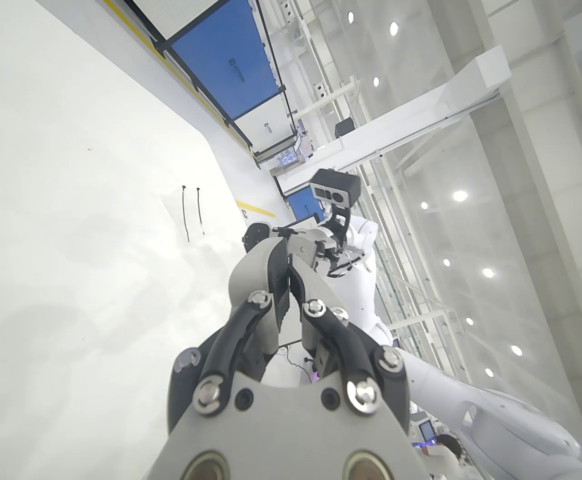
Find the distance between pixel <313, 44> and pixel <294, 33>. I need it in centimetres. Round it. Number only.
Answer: 38
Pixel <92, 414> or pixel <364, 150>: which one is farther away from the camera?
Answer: pixel <364, 150>
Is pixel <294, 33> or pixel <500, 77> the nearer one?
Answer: pixel <500, 77>
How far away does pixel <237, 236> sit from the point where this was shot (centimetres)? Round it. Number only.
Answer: 58
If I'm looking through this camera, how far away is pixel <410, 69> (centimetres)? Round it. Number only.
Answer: 302
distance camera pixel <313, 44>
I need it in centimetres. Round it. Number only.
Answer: 377
